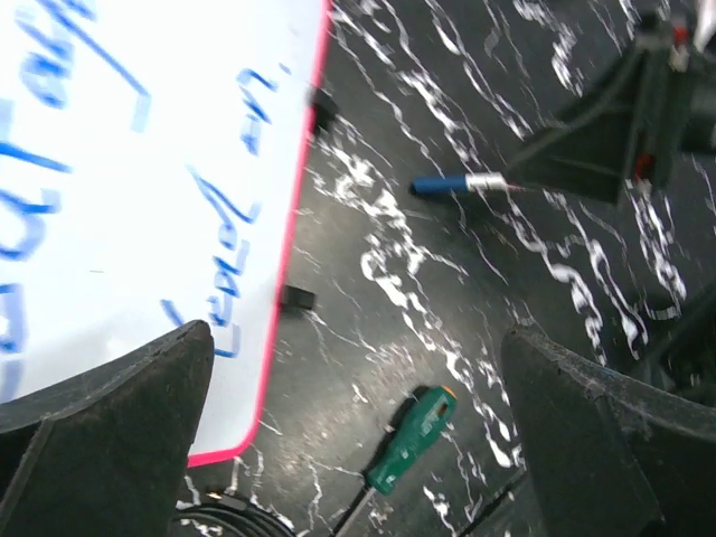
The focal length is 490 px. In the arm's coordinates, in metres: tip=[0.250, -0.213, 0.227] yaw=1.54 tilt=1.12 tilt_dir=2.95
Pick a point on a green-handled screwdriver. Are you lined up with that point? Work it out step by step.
Green-handled screwdriver: at (425, 420)
Spot straight below the gripper: (269, 354)
Offset right in the picture ≈ 0.112 m
Offset up in the picture ≈ -0.045 m
Picture right, in the arm's axes = (cos(yaw), sin(yaw)) = (cos(1.54), sin(1.54)) = (0.031, 1.000)
Picture up, in the arm's axes = (-sin(yaw), cos(yaw)) = (-1.000, 0.031)
Move = offset right · picture right + offset up · picture up = 0.112 · (0.031, 1.000) + (-0.045) · (-1.000, 0.031) = (0.048, 0.111) m
New position = tip + move = (0.250, -0.213) + (0.048, 0.111) = (0.298, -0.102) m
Distance to move = √(0.048² + 0.111²) = 0.121 m
Lined up (within 0.02 m)? 0.121 ≥ 0.02, so no
